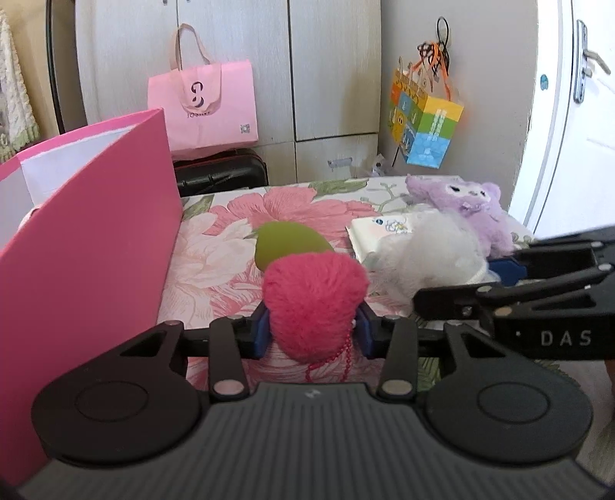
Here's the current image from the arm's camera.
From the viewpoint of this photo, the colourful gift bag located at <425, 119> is 24.3 inches away.
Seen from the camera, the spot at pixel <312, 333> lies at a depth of 4.9 inches.
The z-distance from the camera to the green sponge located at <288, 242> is 6.8 inches.
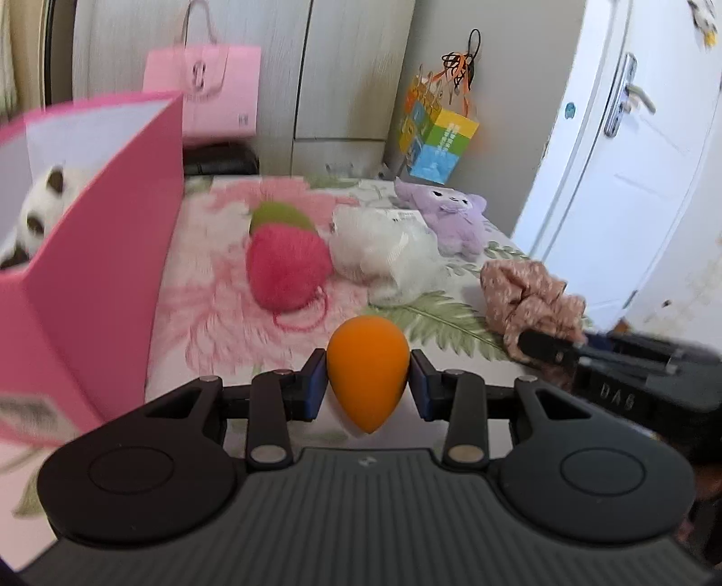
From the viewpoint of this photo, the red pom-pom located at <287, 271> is 7.8 inches away.
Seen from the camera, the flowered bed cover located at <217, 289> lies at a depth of 8.5 inches.
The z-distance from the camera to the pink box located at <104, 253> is 4.2 inches.
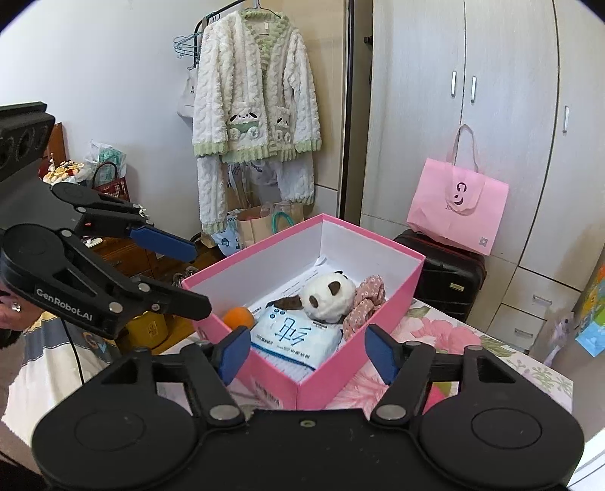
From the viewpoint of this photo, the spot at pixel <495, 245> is 35.3 inches away.
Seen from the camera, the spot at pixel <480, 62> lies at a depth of 24.3 inches.
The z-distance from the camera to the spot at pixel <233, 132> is 36.7 inches.
